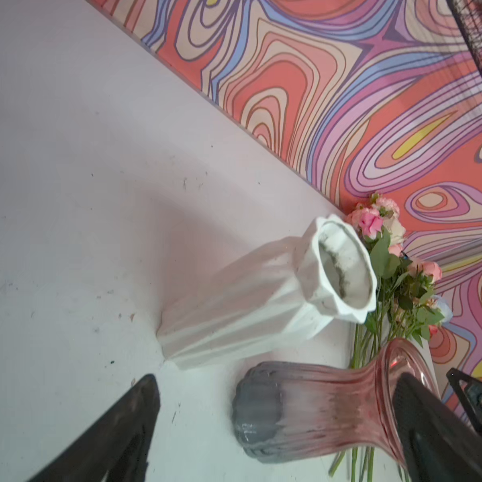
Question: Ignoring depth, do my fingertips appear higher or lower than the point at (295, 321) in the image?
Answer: Lower

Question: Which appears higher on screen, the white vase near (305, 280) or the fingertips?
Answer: The white vase near (305, 280)

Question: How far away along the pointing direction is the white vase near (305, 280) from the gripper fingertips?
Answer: ~0.085 m

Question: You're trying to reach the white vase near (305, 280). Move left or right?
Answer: Right

